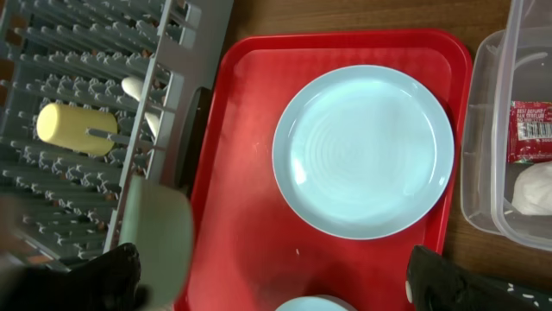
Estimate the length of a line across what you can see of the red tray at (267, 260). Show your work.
True size ≈ 29.8 cm
Edge pixels: (202, 153), (452, 192)
Size in pixels = √((452 − 202)² + (192 − 153)²) = 253 px
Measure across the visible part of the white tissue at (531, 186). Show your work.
True size ≈ 3.8 cm
Edge pixels: (531, 166), (531, 214)
Size in pixels = 214 − 166 = 48 px
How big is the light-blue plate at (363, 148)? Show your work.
True size ≈ 18.5 cm
Edge pixels: (272, 152), (453, 152)
Size in pixels = 453 − 272 = 181 px
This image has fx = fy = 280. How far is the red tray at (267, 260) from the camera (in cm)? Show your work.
Distance = focal length × true size / size in pixels = 280 × 29.8 / 253 = 33.0 cm
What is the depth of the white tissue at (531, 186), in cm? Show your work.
Distance = focal length × true size / size in pixels = 280 × 3.8 / 48 = 22.2 cm
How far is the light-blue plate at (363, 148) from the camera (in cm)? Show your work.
Distance = focal length × true size / size in pixels = 280 × 18.5 / 181 = 28.6 cm
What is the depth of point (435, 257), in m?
0.081
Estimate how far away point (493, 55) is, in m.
0.261
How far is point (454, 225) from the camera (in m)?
0.265
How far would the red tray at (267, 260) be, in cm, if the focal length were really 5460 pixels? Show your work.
Distance = focal length × true size / size in pixels = 5460 × 29.8 / 253 = 643.1 cm
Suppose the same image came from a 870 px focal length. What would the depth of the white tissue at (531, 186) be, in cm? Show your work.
Distance = focal length × true size / size in pixels = 870 × 3.8 / 48 = 68.9 cm
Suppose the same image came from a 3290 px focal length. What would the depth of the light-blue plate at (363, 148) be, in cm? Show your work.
Distance = focal length × true size / size in pixels = 3290 × 18.5 / 181 = 336.3 cm
